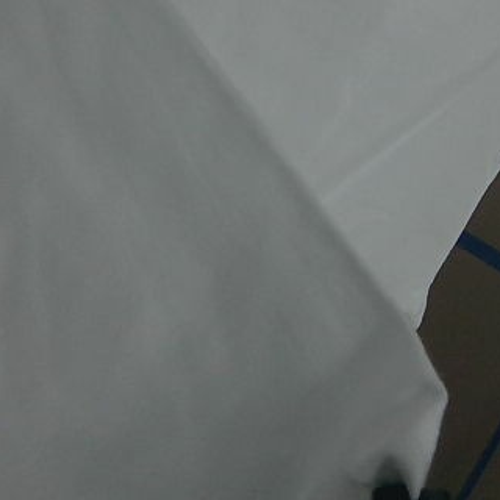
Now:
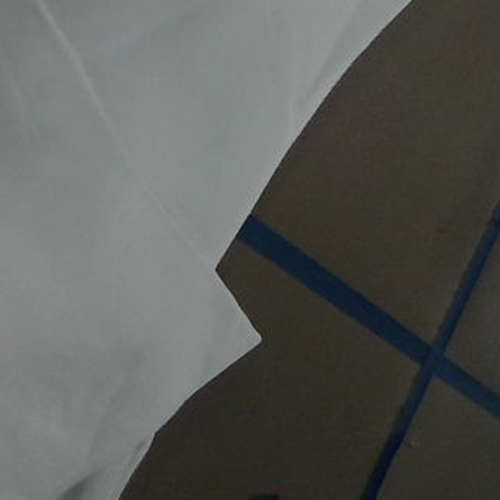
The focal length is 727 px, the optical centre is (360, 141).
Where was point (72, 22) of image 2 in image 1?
[369, 137]
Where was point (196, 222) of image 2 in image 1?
[430, 240]
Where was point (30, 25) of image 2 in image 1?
[348, 144]
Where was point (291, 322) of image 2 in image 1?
[481, 289]
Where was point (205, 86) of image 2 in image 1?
[438, 159]
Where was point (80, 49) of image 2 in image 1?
[372, 151]
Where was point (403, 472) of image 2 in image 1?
out of view
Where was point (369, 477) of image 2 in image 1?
out of view
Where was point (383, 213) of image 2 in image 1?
out of view
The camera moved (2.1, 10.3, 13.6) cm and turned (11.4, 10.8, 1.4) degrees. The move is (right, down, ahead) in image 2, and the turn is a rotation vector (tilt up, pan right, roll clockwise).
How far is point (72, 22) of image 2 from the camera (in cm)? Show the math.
Same point in image 1: (369, 137)
Lens distortion: small
Corrected for the turn = (369, 137) rotated by (-11.4, -10.8, -1.4) degrees = (231, 286)
Shift in y = 286 - 22 = 264 px
Pixels from centre = 286 - 141 = 145 px
Depth = (focal length · move down - pixels from centre · move ahead) / shift = (727 · 10.3 - 145 · 13.6) / 264 = (7488.1 - 1972) / 264 = 5516.1 / 264 = 20.9 cm
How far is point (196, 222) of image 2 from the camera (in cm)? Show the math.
Same point in image 1: (430, 240)
Lens distortion: small
Corrected for the turn = (430, 240) rotated by (-11.4, -10.8, -1.4) degrees = (297, 394)
Shift in y = 394 - 222 = 172 px
Pixels from centre = 394 - 141 = 253 px
Depth = (focal length · move down - pixels from centre · move ahead) / shift = (727 · 10.3 - 253 · 13.6) / 172 = (7488.1 - 3440.8) / 172 = 4047.3 / 172 = 23.5 cm
